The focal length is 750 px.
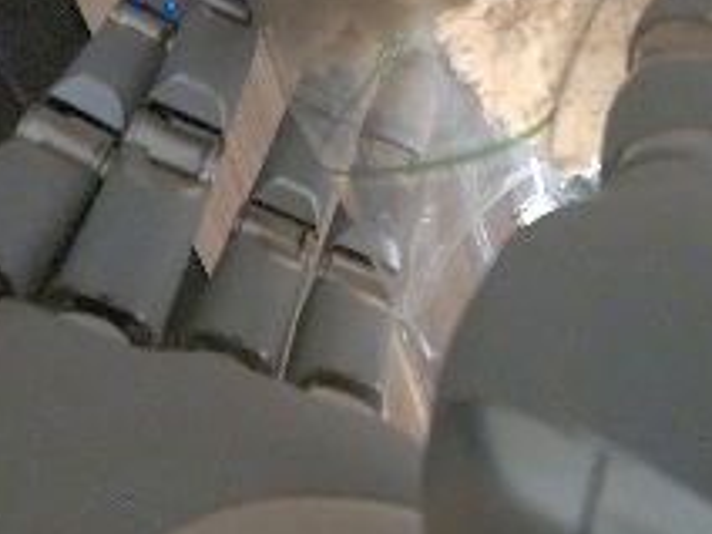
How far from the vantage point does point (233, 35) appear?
0.123 meters

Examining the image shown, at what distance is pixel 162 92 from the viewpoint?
11.3 centimetres

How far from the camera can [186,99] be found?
0.114m

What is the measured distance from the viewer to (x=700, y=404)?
0.050m

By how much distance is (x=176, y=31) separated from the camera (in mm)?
120

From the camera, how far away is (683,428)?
0.049 metres
